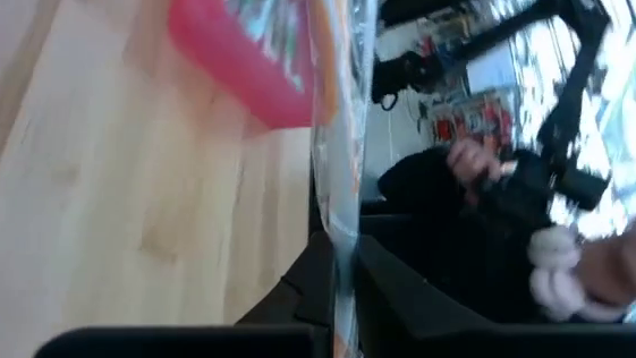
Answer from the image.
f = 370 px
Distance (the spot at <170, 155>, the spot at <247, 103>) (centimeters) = 12.0
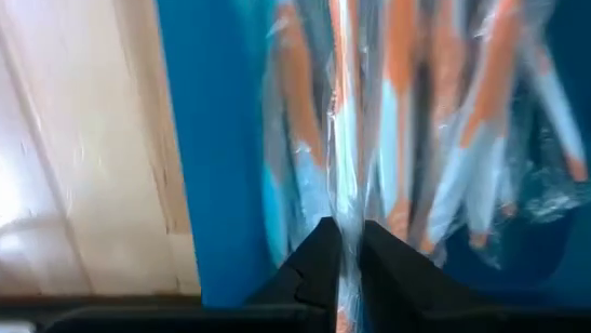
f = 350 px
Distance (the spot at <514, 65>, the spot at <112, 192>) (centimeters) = 19.5
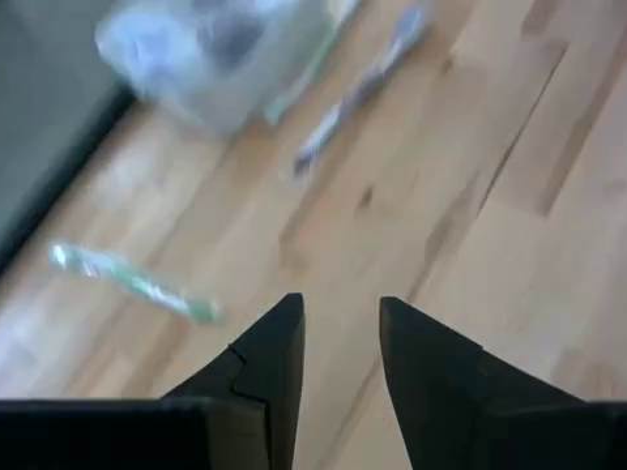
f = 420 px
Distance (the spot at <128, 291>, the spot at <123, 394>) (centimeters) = 8.6
